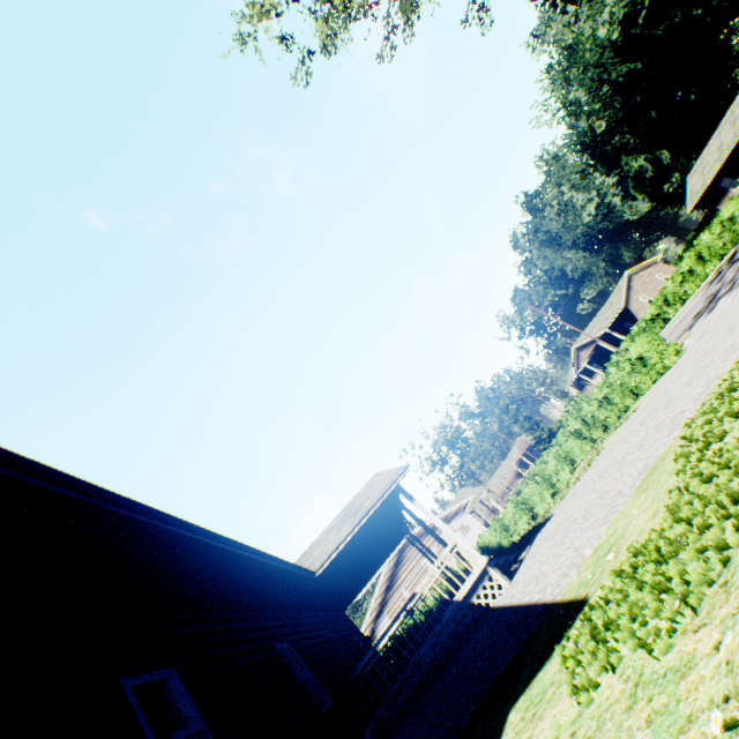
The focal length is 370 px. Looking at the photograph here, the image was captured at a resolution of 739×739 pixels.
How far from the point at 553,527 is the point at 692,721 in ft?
36.3

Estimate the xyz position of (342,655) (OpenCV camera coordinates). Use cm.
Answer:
(-90, 946, 1223)

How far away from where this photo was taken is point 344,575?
14406 mm

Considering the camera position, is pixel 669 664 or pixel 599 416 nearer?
pixel 669 664

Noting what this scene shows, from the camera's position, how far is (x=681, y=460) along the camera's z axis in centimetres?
451

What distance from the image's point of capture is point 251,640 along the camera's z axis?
24.0 feet

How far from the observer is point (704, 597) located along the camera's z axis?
2.43 m

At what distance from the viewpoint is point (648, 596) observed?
2.91 meters

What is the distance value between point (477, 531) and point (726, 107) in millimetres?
65136

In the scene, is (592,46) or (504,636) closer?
(504,636)

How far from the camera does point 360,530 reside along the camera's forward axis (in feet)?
40.6

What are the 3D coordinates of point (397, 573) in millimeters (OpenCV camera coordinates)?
(1928, 13892, 25188)

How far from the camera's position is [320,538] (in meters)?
15.5

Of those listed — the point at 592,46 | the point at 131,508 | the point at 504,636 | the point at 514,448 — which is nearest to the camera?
the point at 131,508

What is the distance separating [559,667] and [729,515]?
230 cm

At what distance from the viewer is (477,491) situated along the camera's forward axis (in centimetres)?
3769

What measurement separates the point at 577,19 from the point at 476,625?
72.3 m

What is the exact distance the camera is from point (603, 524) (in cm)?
655

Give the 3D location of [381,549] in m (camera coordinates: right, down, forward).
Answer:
(0.57, 8.50, 17.48)

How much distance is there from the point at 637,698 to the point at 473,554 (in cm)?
954

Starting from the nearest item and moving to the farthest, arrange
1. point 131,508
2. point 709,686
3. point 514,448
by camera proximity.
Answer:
point 709,686 → point 131,508 → point 514,448

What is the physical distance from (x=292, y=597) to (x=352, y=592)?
8833 mm

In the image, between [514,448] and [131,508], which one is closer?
[131,508]
